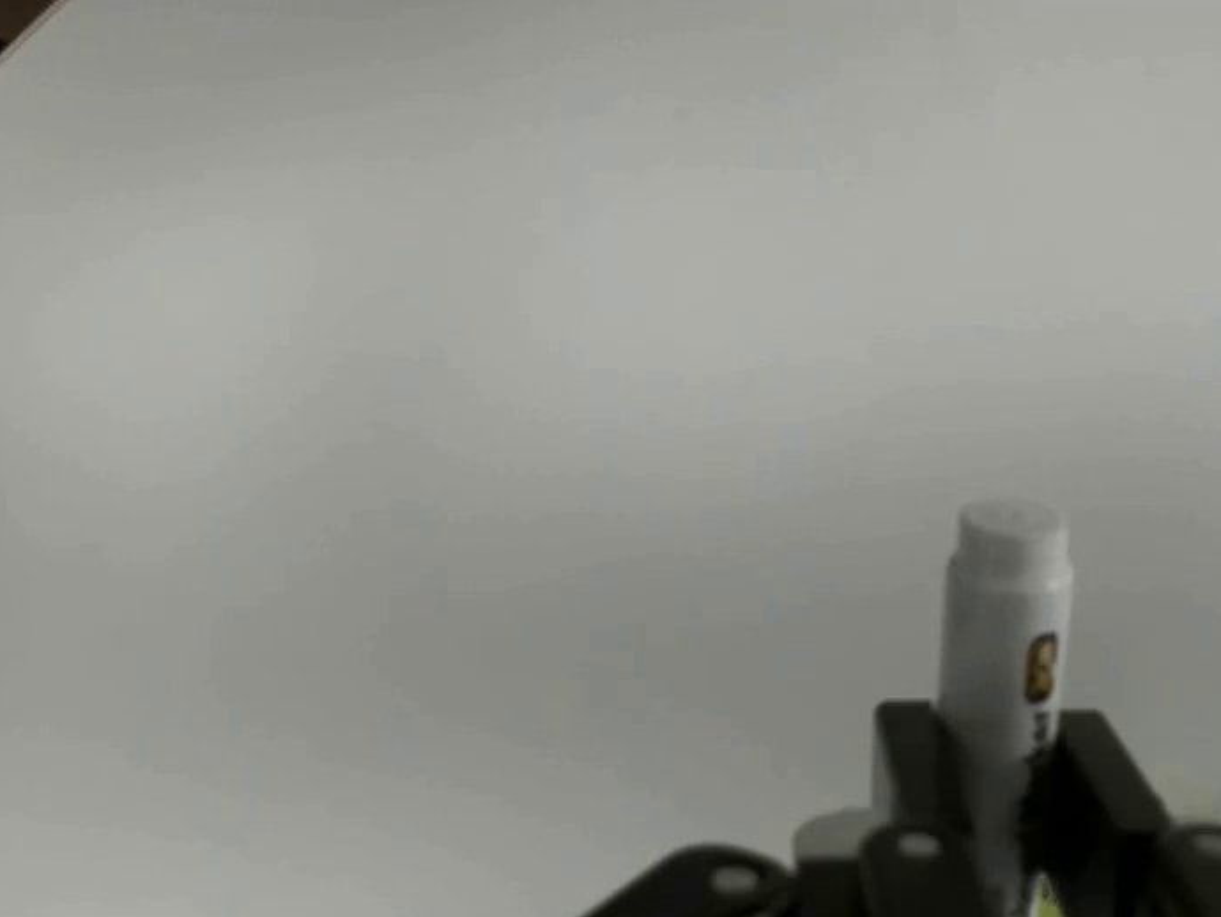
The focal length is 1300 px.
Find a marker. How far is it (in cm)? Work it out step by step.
Location: (1007, 608)
Endpoints: (936, 709), (1057, 720)
Span in the image = sqrt((1057 - 936)**2 + (720 - 709)**2) = 121 px
True span ~ 1.5 cm
Depth = focal length * true span / span in the image = 1300 * 1.5 / 121 = 16.1 cm
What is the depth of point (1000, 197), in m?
0.316
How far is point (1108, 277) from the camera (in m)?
0.318
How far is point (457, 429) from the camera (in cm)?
34.1
